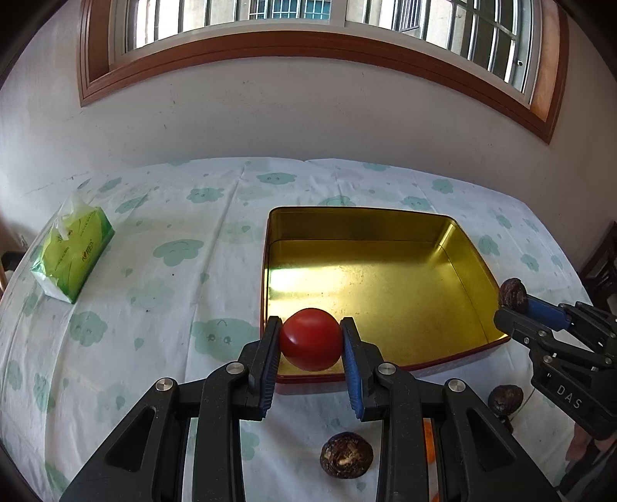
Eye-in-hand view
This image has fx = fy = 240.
Input: Which is further into the scene, the surface at <386, 127> or the surface at <446, 277>?
A) the surface at <446, 277> B) the surface at <386, 127>
Output: B
Input: distance camera the surface at <309, 291>
A) 23.7 cm B) 5.9 cm C) 11.8 cm D) 2.9 cm
Output: A
Input: Camera-to-toffee tin at pixel <379, 289> range?
A) 11.4 cm B) 24.5 cm C) 52.6 cm
Output: B
Input: If I drew a straight line from the toffee tin at pixel <379, 289> to the surface at <304, 132>, how long would it be?
A) 183.0 cm B) 44.6 cm C) 90.4 cm D) 370.5 cm
Output: B
Input: Say how much deeper the surface at <261, 142> sits than the surface at <139, 415>.
A) 81.7 cm B) 48.3 cm
Output: B
Input: From this vantage point, how far off is the surface at <188, 140>?
A) 33.0 cm B) 50.6 cm C) 77.7 cm
Output: B
Input: From where this photo was taken, how far away is the surface at <304, 132>?
A) 51.7 cm B) 34.6 cm
Output: A
Input: What's the straight distance from the surface at <139, 415> over to the surface at <386, 127>?
A) 21.1 cm B) 111.6 cm C) 36.7 cm D) 64.0 cm
Output: D
